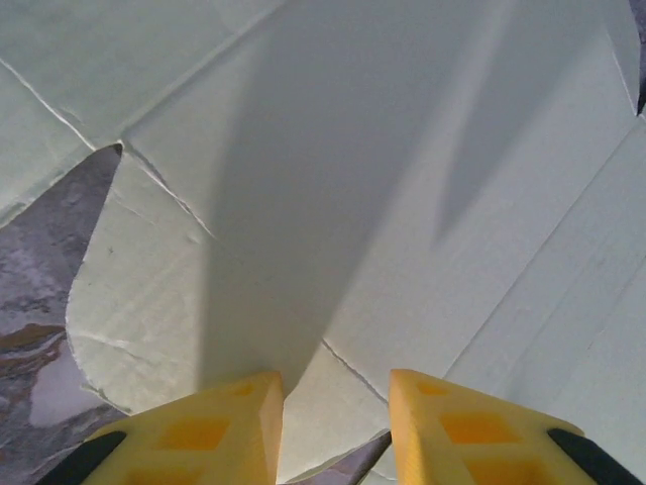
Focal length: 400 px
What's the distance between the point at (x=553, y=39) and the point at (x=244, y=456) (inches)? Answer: ~6.1 inches.
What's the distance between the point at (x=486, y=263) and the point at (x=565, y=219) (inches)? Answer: ~1.7 inches.
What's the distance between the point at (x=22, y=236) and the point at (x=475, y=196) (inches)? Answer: ~4.5 inches.
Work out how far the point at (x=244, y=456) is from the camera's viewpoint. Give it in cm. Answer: ~6.0 centimetres.
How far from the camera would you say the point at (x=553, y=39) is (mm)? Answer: ~135 millimetres.
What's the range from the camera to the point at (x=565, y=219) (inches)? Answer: ~5.6 inches.
